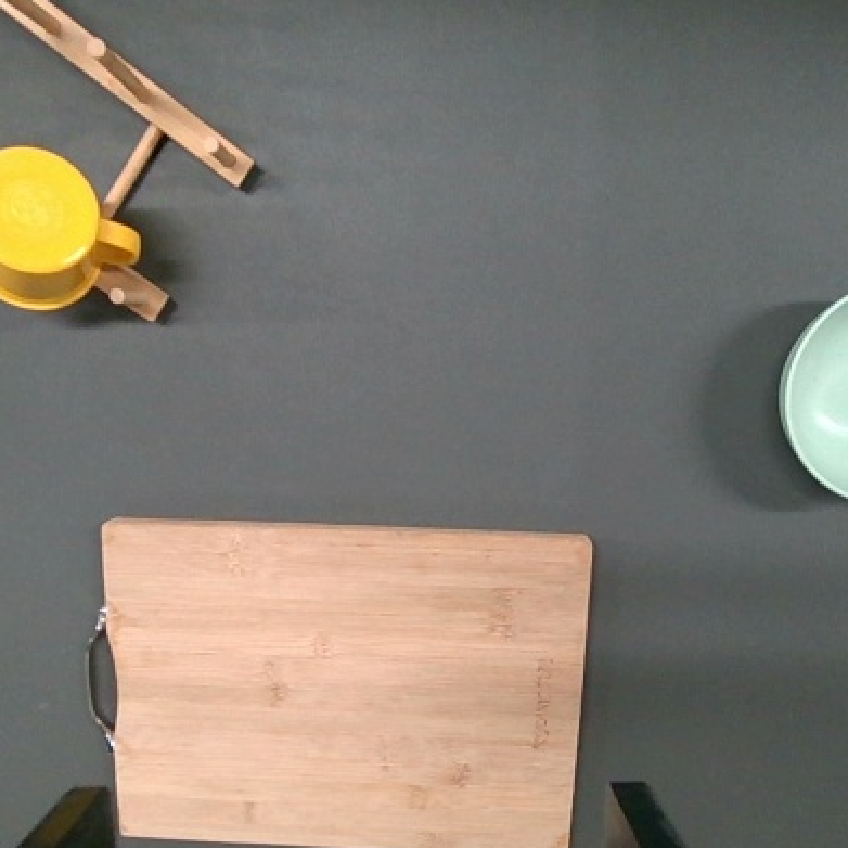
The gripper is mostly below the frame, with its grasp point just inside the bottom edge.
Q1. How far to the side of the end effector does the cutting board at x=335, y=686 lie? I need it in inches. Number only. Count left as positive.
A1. 1.8

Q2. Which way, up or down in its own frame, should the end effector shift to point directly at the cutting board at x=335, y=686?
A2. down

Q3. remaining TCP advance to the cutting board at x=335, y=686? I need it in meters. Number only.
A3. 0.414

